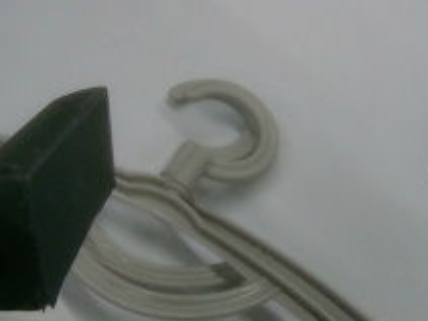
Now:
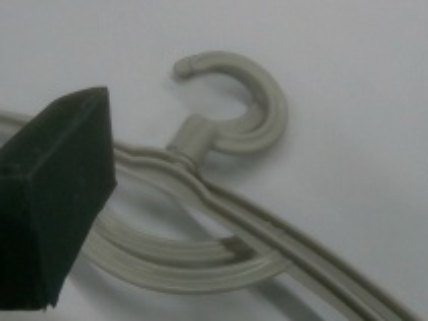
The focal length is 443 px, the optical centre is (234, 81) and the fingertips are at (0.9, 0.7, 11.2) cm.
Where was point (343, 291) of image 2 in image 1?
[329, 318]
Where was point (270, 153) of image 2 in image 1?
[262, 180]
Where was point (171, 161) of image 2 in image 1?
[165, 188]
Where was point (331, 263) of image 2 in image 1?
[318, 290]
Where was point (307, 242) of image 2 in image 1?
[295, 269]
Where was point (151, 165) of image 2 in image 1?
[145, 192]
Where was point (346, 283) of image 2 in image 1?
[331, 310]
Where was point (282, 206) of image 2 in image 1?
[272, 232]
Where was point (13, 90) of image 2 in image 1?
[11, 113]
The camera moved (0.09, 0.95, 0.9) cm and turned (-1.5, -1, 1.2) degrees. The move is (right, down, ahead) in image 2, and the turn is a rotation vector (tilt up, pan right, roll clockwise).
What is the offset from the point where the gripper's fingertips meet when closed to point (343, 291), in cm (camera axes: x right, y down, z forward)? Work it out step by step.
Same point in image 1: (329, 318)
Lens distortion: small, but there's too little parallax to triangulate reliably
Estimated depth ≈ 18.5 cm
Right of the camera = (x - centre x) × depth / focal length = (343 - 234) × 18.5 / 443 = 4.6 cm
Down from the camera = (y - centre y) × depth / focal length = (291 - 81) × 18.5 / 443 = 8.8 cm
Offset = (right, down, depth) - fingertips = (4.6, 8.8, 18.5) - (0.9, 0.7, 11.2) = (3.7, 8.1, 7.3) cm
Between the fingers? no
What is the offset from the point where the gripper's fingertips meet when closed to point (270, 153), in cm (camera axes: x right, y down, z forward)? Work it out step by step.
Same point in image 1: (262, 180)
Lens distortion: small
With the camera's turn undone = (262, 180) rotated by (1.5, 1, -1.2) degrees = (272, 167)
Disparity in y = 167 - 153 = 14 px
Pixels from centre = 167 - 81 = 86 px
Depth = (focal length × move down - pixels from centre × move ahead) / disparity = (443 × 0.95 - 86 × 0.9) / 14 = (420.85 - 77.4) / 14 = 343.45 / 14 = 24.5 cm
Right of the camera = (x - centre x) × depth / focal length = (270 - 234) × 24.5 / 443 = 2.0 cm
Down from the camera = (y - centre y) × depth / focal length = (153 - 81) × 24.5 / 443 = 4.0 cm
Offset = (right, down, depth) - fingertips = (2.0, 4.0, 24.5) - (0.9, 0.7, 11.2) = (1.1, 3.3, 13.3) cm
Between the fingers? no
